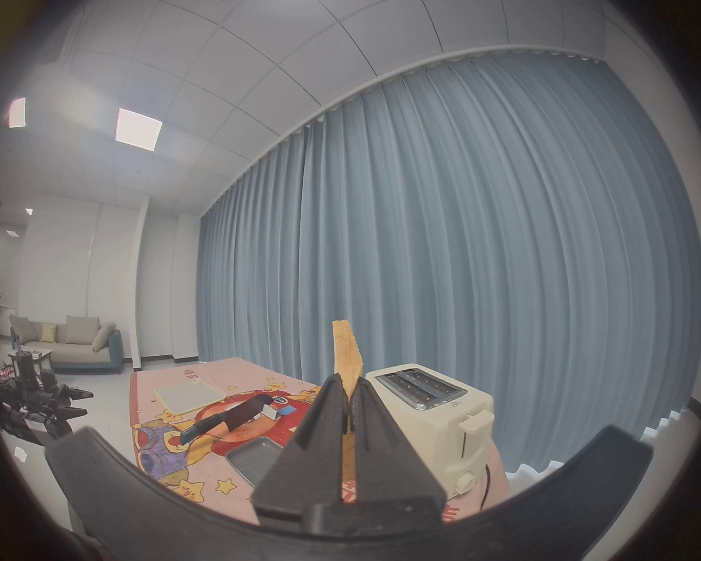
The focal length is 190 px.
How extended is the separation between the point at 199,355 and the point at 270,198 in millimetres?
3161

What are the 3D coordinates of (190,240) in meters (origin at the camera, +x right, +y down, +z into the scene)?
(-3.123, -0.788, 3.010)

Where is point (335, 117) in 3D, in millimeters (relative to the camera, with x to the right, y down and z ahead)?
(-132, -1482, 1396)

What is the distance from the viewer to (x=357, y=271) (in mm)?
1153

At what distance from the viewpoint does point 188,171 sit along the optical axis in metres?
1.925

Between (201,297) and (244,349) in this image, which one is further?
(201,297)

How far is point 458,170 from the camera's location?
34.55 inches

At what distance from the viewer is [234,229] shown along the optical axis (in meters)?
2.166

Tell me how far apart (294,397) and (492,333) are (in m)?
0.891

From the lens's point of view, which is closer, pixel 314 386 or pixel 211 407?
pixel 211 407

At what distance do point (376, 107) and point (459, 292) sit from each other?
152.8 cm

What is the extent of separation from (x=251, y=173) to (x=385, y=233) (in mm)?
2130

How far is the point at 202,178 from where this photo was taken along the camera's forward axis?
7.031 ft

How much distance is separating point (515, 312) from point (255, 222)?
88.78 inches

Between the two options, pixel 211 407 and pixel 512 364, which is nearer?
pixel 211 407

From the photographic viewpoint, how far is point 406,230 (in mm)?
989

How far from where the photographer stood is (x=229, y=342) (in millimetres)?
2057

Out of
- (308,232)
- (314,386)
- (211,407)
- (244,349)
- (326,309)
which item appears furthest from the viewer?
(244,349)

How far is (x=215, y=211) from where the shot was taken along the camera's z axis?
8.943 feet

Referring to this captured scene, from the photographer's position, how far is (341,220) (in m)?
1.280

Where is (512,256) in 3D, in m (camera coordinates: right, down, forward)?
(0.782, -0.116, 0.737)

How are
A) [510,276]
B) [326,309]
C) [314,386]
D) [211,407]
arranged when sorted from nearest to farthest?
[211,407] → [314,386] → [510,276] → [326,309]

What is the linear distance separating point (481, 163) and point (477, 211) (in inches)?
11.73
